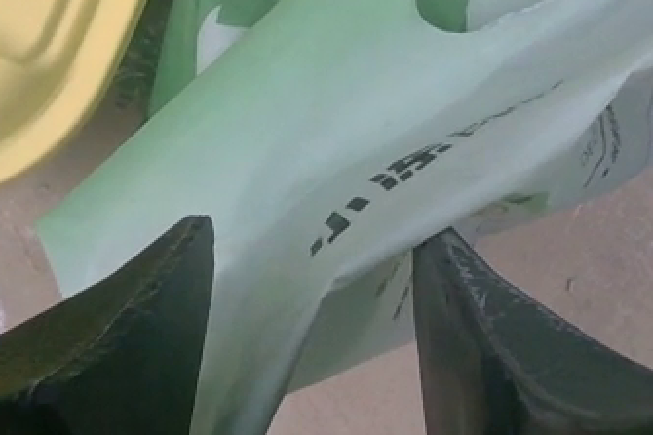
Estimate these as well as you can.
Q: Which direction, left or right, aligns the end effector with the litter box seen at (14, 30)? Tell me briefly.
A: Left, I think.
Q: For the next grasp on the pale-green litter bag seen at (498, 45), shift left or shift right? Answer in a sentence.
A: I'm going with right.
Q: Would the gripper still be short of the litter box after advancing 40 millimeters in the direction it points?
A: Yes.
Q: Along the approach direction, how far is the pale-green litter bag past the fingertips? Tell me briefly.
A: Roughly 37 millimeters.
